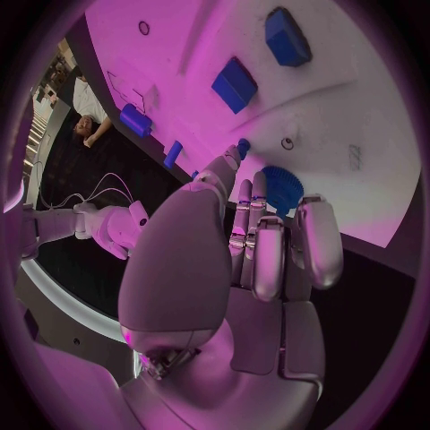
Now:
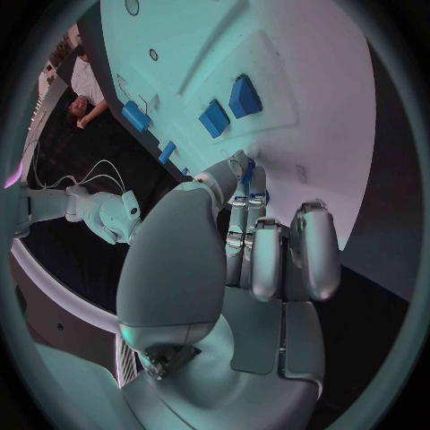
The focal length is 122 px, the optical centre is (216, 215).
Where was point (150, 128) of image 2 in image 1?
[152, 133]
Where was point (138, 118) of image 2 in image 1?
[137, 121]
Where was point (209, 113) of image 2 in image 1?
[228, 73]
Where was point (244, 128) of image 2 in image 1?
[279, 95]
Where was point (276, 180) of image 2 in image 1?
[317, 170]
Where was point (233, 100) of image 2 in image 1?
[274, 33]
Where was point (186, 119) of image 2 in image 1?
[193, 106]
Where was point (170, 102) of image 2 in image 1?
[171, 89]
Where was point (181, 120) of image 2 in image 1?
[186, 110]
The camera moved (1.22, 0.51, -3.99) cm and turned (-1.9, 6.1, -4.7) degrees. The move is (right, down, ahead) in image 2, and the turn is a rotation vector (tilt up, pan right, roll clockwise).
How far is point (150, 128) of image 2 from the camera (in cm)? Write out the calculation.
In image 1: (152, 133)
Lens distortion: too large to triangulate
Depth: about 25.8 cm
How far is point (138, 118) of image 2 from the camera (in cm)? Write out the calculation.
In image 1: (137, 121)
Lens distortion: too large to triangulate
Depth: about 19.2 cm
